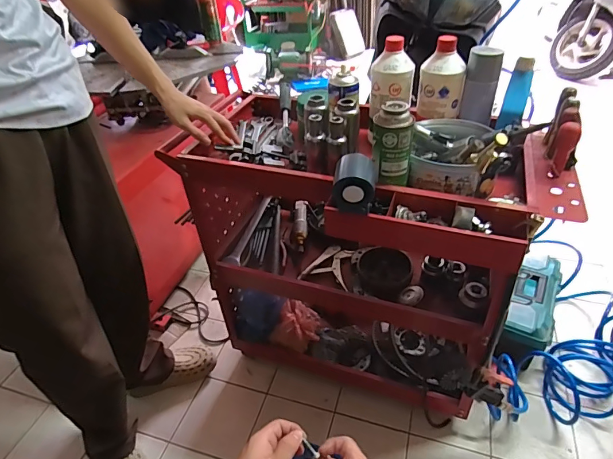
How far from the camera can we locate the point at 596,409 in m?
1.110

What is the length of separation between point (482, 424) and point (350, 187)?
85.9 cm

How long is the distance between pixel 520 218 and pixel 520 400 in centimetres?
63.1

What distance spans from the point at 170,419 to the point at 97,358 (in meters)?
0.446

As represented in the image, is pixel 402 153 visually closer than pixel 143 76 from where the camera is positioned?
Yes

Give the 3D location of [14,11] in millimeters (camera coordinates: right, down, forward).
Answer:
(-438, -327, 610)

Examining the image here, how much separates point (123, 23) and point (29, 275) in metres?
0.513

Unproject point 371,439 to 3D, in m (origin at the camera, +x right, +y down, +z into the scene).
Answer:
(0.173, 0.557, 1.082)

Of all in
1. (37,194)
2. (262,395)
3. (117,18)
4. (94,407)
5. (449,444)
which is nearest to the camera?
(37,194)

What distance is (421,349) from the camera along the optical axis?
1149mm

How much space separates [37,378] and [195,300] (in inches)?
28.23

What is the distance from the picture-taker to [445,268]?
0.969 m

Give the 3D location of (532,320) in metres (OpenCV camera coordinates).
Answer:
(0.617, 0.248, 1.112)

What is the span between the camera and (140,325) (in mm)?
1035

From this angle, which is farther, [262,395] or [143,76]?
[262,395]

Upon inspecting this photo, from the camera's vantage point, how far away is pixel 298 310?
122.5 centimetres

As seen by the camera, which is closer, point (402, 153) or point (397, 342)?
point (402, 153)

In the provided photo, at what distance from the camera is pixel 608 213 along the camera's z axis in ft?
6.178

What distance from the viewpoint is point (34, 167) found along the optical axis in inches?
25.23

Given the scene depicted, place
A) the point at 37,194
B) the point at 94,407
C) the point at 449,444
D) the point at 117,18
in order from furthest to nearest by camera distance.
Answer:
1. the point at 449,444
2. the point at 94,407
3. the point at 117,18
4. the point at 37,194

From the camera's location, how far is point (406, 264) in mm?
1031

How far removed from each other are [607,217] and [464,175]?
1.604 metres

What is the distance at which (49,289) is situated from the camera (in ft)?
2.384
